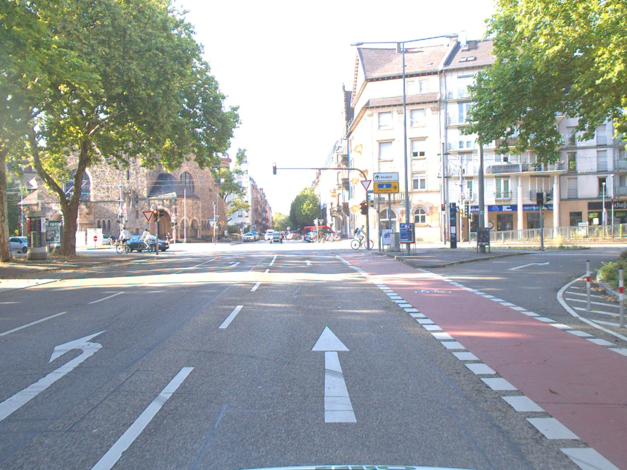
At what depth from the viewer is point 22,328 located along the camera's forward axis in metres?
10.3

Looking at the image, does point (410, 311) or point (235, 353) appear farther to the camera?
point (410, 311)

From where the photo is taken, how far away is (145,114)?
113 ft

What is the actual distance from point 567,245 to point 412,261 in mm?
16544

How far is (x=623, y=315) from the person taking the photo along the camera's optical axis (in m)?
11.0

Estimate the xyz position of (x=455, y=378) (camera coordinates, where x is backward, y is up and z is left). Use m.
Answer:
(-6.45, -1.40, -1.45)

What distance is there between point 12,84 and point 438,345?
26230 mm

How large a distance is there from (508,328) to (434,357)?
8.25ft

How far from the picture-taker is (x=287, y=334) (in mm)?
9145

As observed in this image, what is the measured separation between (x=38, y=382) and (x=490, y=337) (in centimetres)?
577

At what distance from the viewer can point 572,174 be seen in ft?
232

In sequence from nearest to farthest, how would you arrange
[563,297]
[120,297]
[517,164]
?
[563,297] < [120,297] < [517,164]

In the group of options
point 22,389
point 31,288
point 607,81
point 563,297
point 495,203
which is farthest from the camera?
point 495,203

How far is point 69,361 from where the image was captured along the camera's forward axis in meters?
7.35

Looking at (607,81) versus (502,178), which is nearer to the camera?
(607,81)

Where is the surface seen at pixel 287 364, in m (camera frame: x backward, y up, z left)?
(-7.21, -1.40, 0.30)

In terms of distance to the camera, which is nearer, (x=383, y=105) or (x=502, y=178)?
(x=502, y=178)

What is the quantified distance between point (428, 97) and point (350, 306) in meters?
63.6

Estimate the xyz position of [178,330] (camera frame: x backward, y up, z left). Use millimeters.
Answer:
(-9589, -1367, 2036)

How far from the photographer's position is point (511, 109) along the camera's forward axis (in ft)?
91.8

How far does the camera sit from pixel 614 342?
8370 mm

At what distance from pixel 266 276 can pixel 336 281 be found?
2.90 metres

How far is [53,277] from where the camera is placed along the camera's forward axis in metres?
25.4
